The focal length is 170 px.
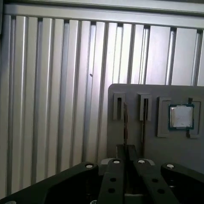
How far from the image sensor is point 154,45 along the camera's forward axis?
0.245 metres

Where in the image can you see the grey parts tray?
(163, 149)

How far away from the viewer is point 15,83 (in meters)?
0.265

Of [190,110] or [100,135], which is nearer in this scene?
[190,110]

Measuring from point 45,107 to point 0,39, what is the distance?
0.122m

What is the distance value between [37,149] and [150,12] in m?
0.274

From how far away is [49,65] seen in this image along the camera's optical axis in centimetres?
25.9

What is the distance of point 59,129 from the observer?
0.266 m

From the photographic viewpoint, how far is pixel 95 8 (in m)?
0.253

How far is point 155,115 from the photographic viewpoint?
242 millimetres

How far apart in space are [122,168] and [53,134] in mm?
187

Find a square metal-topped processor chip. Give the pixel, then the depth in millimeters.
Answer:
(181, 116), 231 millimeters

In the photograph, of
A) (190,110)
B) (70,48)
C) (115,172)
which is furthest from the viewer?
(70,48)

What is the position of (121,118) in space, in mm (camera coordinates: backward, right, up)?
(-237, 28, -23)

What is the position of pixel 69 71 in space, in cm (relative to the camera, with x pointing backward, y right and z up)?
(-25.7, -4.8, 4.6)

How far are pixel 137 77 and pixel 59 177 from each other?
0.190 metres

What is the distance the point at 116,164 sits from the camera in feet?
0.362

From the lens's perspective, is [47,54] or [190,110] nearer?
[190,110]

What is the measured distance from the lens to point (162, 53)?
0.803ft
